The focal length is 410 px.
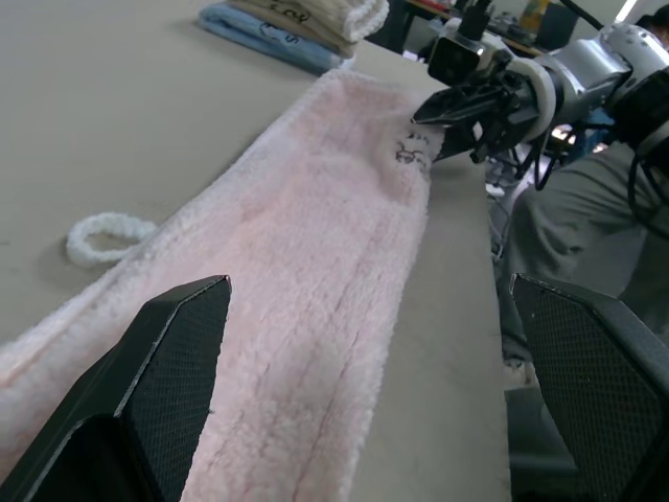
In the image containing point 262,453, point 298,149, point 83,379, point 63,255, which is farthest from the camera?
point 298,149

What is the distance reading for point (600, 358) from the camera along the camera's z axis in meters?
0.070

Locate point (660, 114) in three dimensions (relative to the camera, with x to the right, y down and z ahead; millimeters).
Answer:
(259, -111, 323)

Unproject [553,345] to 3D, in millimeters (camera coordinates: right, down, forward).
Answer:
(45, 19, 84)

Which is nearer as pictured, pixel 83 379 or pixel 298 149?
pixel 83 379

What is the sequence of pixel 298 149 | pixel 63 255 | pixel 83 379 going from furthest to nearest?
pixel 298 149 → pixel 63 255 → pixel 83 379

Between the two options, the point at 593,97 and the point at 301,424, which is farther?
the point at 593,97

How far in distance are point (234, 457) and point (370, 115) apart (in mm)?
263

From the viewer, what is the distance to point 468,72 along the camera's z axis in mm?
339

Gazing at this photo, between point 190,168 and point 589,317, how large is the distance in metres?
0.217

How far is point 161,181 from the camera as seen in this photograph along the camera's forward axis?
0.717ft

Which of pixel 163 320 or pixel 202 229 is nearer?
pixel 163 320

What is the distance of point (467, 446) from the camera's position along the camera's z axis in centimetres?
15.3

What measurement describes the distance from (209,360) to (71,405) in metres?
0.032

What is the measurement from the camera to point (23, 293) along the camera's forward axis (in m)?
0.145

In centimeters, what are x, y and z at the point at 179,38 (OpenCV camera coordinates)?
(-15.8, -22.0, 41.5)

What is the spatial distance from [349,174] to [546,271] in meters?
0.839

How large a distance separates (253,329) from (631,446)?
112mm

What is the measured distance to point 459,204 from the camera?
12.07 inches

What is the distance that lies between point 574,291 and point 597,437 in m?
0.027

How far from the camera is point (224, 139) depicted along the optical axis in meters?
0.276

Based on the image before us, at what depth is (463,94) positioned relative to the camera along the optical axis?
0.289 m

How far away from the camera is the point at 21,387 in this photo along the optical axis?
0.326 feet
